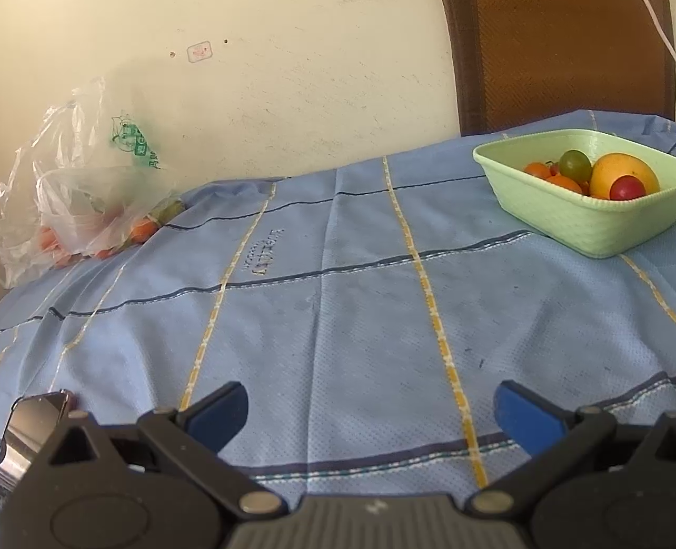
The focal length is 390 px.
Please tell me the depth of the bench seen at (x=367, y=301) as seen from the camera. Round it. roughly 26 centimeters
depth from camera for the plastic bag seen at (x=82, y=190)
Round it. roughly 41 centimeters
please estimate depth for pixel (x=232, y=131)
Round it. roughly 50 centimeters
Which is closer to the camera if you compare pixel (x=441, y=408) and pixel (x=510, y=178)? pixel (x=441, y=408)
what is distance of pixel (x=184, y=422) to the camera
Round it. roughly 10 centimeters
